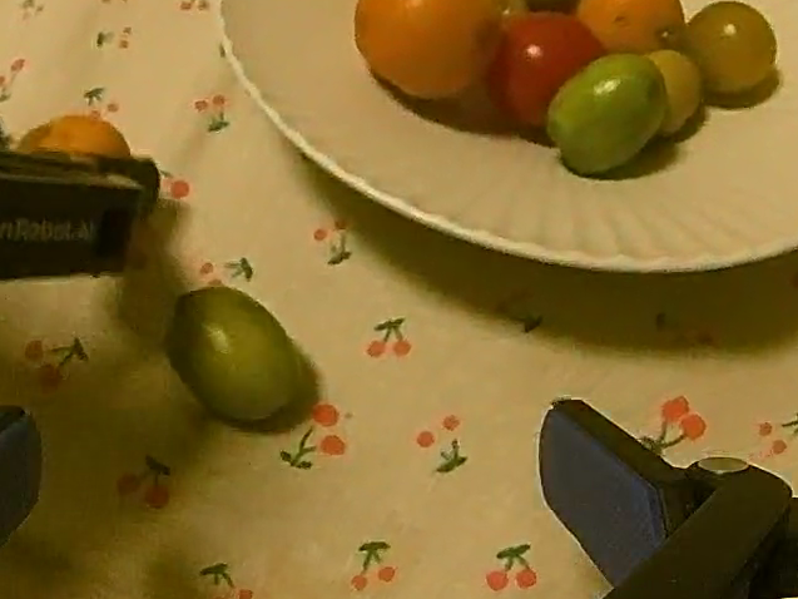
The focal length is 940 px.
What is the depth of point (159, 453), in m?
0.217
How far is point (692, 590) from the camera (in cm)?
7.0
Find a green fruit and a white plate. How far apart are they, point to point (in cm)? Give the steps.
Green fruit: at (606, 110), depth ≈ 23.5 cm
White plate: at (753, 183), depth ≈ 23.3 cm
Difference across the image ≈ 4.7 cm
Depth difference = 23.5 − 23.3 = 0.2 cm
Straight-line distance = √(difference across the image² + depth difference²) = √(4.7² + 0.2²) = 4.7 cm
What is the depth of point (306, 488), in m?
0.210
